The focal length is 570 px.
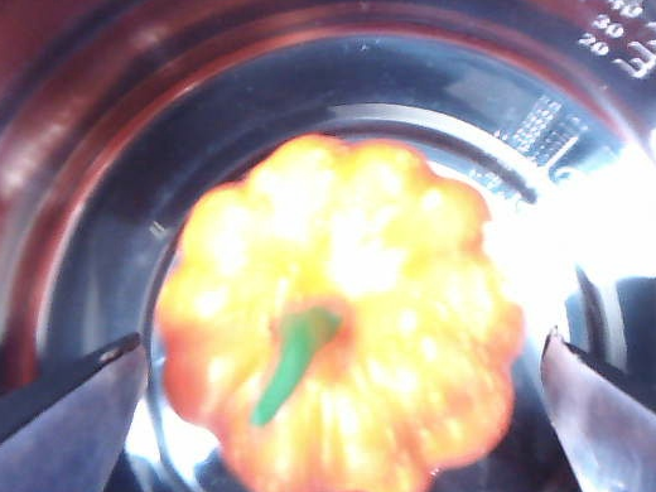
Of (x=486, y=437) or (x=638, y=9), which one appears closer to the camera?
(x=486, y=437)

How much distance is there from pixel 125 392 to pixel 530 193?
129 millimetres

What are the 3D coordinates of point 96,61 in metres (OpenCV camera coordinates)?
(-0.059, -0.047, 0.147)

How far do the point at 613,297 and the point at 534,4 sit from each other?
8.8cm

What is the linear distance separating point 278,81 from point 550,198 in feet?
0.299

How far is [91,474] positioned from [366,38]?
0.421 feet

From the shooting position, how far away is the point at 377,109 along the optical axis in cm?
17.7

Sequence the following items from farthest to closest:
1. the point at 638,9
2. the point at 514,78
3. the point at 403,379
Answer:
the point at 514,78 → the point at 638,9 → the point at 403,379

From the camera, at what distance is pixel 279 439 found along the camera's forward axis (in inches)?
4.10

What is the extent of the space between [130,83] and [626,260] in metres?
0.151

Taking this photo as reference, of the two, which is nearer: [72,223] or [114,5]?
[114,5]

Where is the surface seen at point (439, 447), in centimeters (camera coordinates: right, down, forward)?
(2.0, 3.6, 10.2)

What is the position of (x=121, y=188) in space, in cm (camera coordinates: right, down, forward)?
(-6.2, -1.7, 17.3)

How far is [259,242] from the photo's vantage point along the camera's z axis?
4.23 inches

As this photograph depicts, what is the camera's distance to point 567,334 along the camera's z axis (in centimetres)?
17.3

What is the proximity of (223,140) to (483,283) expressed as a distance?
0.339 feet

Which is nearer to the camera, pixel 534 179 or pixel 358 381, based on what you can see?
pixel 358 381

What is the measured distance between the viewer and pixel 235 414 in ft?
0.351

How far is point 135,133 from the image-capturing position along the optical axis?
0.168m

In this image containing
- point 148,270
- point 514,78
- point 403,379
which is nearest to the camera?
point 403,379

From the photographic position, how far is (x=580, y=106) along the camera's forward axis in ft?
0.519

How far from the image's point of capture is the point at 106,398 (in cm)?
10.8

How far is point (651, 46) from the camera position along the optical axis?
133 millimetres
